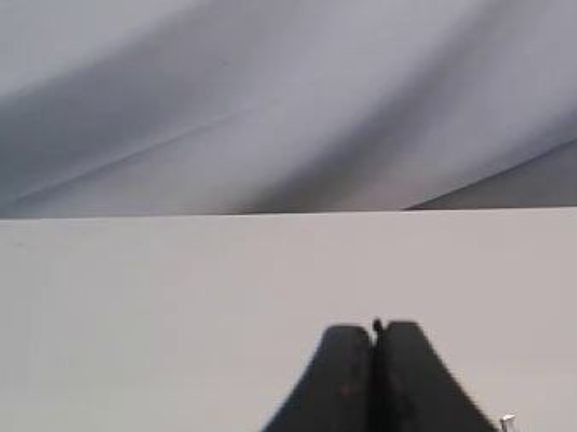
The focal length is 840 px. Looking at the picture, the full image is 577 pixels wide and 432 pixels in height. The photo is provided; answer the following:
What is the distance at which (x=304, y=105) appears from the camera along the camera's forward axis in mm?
899

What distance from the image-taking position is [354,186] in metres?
0.94

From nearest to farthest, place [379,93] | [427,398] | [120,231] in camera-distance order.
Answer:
[427,398] < [120,231] < [379,93]

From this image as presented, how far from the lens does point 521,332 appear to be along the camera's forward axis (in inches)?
20.13

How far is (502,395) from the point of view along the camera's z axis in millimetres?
455

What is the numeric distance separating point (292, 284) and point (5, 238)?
0.28m

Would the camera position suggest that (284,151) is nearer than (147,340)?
No

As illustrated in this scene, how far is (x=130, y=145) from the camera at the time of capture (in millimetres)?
919

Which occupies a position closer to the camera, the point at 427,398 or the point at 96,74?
the point at 427,398

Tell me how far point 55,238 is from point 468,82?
445 millimetres

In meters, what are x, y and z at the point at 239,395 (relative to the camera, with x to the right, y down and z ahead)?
(-0.027, 0.102, 0.488)

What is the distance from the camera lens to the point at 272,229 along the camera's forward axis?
69.4 cm

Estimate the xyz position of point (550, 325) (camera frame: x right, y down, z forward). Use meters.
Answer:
(0.163, 0.068, 0.513)

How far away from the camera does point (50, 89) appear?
0.88 m

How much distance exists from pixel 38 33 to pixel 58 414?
0.49 meters

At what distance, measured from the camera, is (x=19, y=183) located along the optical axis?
0.94m

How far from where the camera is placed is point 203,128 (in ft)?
2.99

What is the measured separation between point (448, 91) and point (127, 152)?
1.152 feet

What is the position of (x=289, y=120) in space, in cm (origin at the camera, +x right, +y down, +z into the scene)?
(0.1, -10.3, 90.6)

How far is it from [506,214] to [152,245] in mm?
287

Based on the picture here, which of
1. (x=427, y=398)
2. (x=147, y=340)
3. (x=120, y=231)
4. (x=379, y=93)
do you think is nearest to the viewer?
(x=427, y=398)

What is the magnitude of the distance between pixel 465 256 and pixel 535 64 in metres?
0.34
